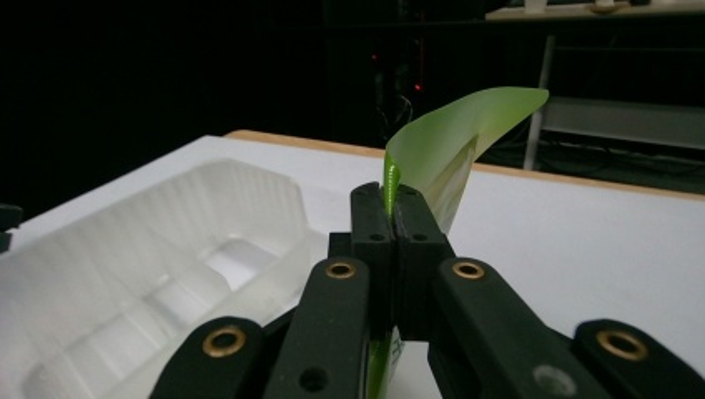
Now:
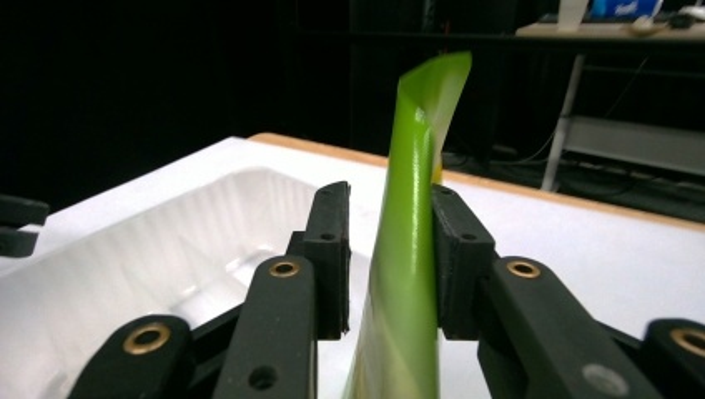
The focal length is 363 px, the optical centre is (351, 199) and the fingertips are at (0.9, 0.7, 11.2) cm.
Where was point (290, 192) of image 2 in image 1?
[254, 180]
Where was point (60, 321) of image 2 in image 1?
[35, 313]
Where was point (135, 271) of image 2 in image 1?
[106, 264]
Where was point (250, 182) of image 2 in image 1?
[214, 173]
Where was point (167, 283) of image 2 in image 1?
[139, 274]
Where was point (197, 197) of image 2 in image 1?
[163, 189]
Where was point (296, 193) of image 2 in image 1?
[260, 182]
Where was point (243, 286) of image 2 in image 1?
[217, 274]
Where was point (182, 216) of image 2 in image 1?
[149, 209]
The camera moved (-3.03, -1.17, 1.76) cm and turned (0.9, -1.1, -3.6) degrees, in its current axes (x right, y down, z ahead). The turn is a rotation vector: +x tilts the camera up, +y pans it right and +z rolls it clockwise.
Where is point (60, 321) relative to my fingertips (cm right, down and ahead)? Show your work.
In image 1: (35, 313)
Lens distortion: small
Corrected for the turn = (35, 313) rotated by (-0.9, 1.1, 3.6) degrees = (39, 298)
Disparity in y = 298 - 321 = -23 px
Pixels from centre = 298 - 199 = 99 px
Depth = (focal length * move down - pixels from centre * move ahead) / disparity = (363 * (-1.17) - 99 * 1.76) / (-23) = (-424.71 - 174.24) / (-23) = -598.95 / (-23) = 26.0 cm
Right of the camera ≈ -21.1 cm
Down from the camera ≈ 8.9 cm
From the fingertips = (right, down, depth) - fingertips = (-21.1, 8.9, 26.0) - (0.9, 0.7, 11.2) = (-22.0, 8.2, 14.8) cm
Would the fingertips close on that exact spot? no
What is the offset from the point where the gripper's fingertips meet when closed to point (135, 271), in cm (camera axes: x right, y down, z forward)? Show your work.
In image 1: (106, 264)
Lens distortion: small, but there's too little parallax to triangulate reliably
Depth ≈ 28.6 cm
Right of the camera ≈ -17.2 cm
Down from the camera ≈ 5.8 cm
From the fingertips = (right, down, depth) - fingertips = (-17.2, 5.8, 28.6) - (0.9, 0.7, 11.2) = (-18.1, 5.1, 17.4) cm
Would the fingertips close on that exact spot? no
